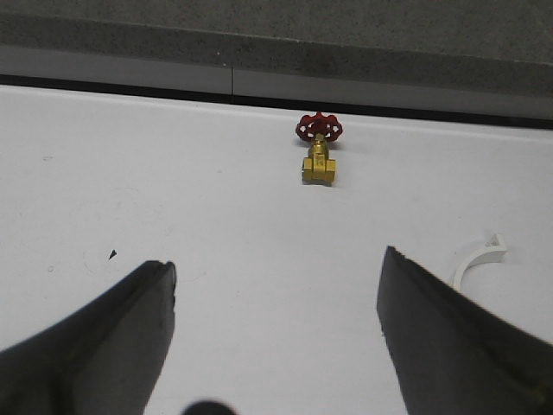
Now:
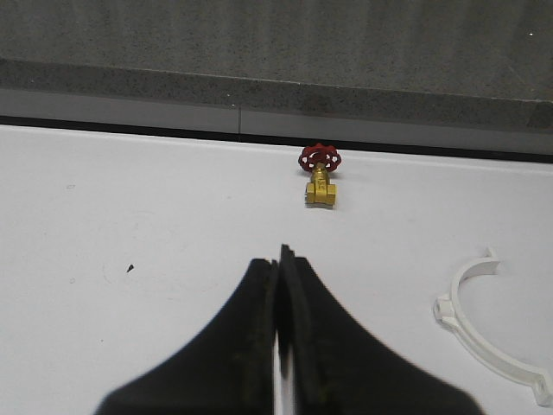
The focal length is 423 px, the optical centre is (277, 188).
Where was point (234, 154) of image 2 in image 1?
[226, 119]
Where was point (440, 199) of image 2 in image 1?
[448, 174]
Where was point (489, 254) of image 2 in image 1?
[496, 242]
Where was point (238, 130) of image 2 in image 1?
[231, 90]
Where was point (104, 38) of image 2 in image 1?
out of view
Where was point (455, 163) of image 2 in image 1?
[468, 131]
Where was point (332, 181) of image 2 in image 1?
[331, 154]
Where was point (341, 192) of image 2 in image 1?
[341, 166]
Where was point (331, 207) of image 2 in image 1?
[329, 184]
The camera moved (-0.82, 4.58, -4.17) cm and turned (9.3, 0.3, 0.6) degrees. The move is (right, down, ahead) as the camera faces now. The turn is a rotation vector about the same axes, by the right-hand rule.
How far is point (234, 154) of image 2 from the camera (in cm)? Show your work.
In image 1: (226, 119)
Lens distortion: small
Without the rotation = (226, 119) rotated by (-9.3, -0.3, -0.6) degrees = (224, 189)
Disparity in y = 189 - 154 = 35 px
Pixels from centre = 189 - 188 = 1 px
Depth = (focal length * move down - pixels from centre * move ahead) / disparity = (423 * 4.58 - 1 * (-4.17)) / 35 = (1937.34 - (-4.17)) / 35 = 1941.51 / 35 = 55.5 cm
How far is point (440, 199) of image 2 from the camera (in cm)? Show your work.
In image 1: (448, 174)
Lens distortion: small
Without the rotation = (448, 174) rotated by (-9.3, -0.3, -0.6) degrees = (447, 241)
Disparity in y = 241 - 199 = 42 px
Pixels from centre = 241 - 188 = 53 px
Depth = (focal length * move down - pixels from centre * move ahead) / disparity = (423 * 4.58 - 53 * (-4.17)) / 42 = (1937.34 - (-221.01)) / 42 = 2158.35 / 42 = 51.4 cm
